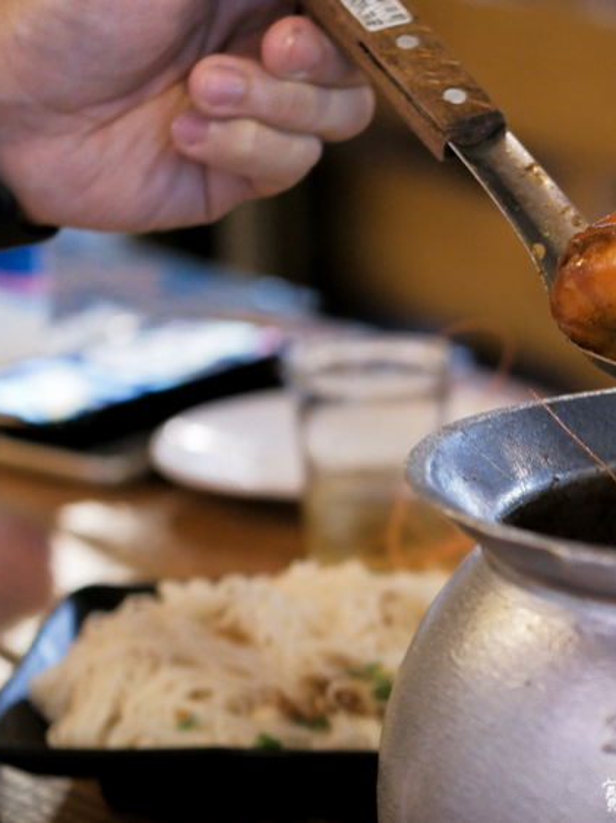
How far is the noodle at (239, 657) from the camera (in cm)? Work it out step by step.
Edge pixels: (32, 678), (393, 683)
True size ≈ 11.8 cm
Size in the image = √((393 − 32)² + (683 − 678)²) = 361 px
Focal length ≈ 3300 px
Distance from the camera = focal length × true size ÷ size in the image = 3300 × 11.8 ÷ 361 = 107.9 cm
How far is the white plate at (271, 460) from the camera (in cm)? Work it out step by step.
Edge pixels: (158, 429), (518, 400)
True size ≈ 14.6 cm
Size in the image = √((518 − 158)² + (429 − 400)²) = 361 px
Distance from the camera = focal length × true size ÷ size in the image = 3300 × 14.6 ÷ 361 = 133.5 cm
